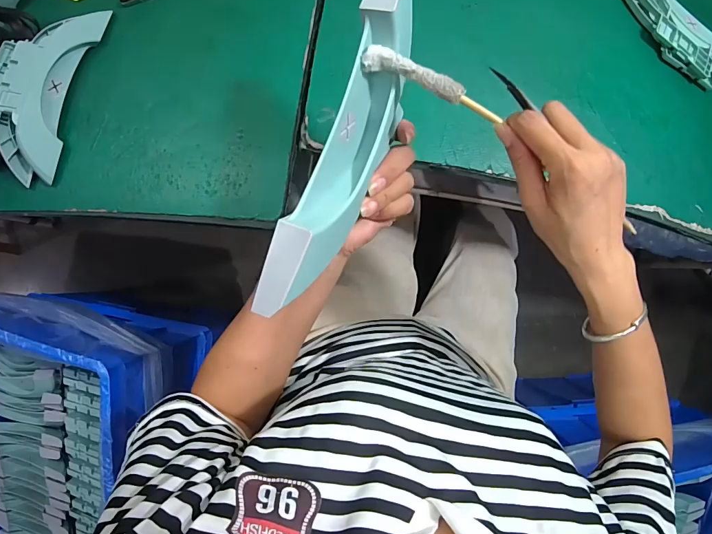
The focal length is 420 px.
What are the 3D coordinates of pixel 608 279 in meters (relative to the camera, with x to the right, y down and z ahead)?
(0.181, 0.003, 0.264)

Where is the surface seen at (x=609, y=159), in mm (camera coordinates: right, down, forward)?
(169, -76, 240)

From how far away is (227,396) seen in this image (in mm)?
354

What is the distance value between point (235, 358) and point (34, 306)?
0.552m

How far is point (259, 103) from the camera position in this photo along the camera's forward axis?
0.448 meters

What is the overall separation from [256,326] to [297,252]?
0.467 ft

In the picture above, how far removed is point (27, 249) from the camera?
1149 mm

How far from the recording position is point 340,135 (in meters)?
0.271

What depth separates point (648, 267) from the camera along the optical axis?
1.039 metres

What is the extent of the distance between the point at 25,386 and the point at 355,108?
831mm

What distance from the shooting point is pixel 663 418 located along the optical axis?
290 mm

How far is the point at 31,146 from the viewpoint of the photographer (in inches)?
15.80

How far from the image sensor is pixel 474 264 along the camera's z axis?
2.212ft

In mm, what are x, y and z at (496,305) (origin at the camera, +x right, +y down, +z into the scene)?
(222, 57, 643)

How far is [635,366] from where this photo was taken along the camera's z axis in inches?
11.15
